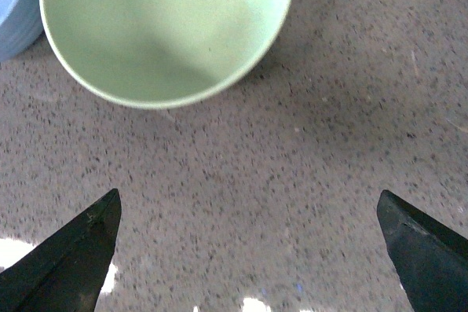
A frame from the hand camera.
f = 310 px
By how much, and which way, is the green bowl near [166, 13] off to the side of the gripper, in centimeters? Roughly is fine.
left 4

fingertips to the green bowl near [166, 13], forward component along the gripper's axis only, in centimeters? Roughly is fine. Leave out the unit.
15

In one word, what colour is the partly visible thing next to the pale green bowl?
Blue

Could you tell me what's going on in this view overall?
A pale green bowl sits on a grey, speckled surface, with part of a blue object showing in the top left corner. The dark tips of a gripper come in from the lower left and lower right, and nothing is held between them. A few bright patches of light show along the bottom edge.

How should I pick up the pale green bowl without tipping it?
Grip it gently by the rim and lift it slowly, keeping it level.

